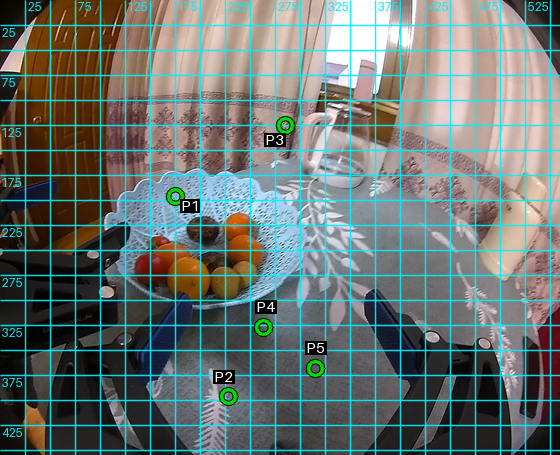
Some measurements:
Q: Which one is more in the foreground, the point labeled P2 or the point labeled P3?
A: the point labeled P2
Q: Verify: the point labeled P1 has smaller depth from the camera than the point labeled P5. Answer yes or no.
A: no
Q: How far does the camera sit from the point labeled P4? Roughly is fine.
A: roughly 182 mm
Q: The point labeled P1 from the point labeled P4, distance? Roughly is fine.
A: roughly 205 mm
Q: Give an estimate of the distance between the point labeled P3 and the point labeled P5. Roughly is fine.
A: roughly 683 mm
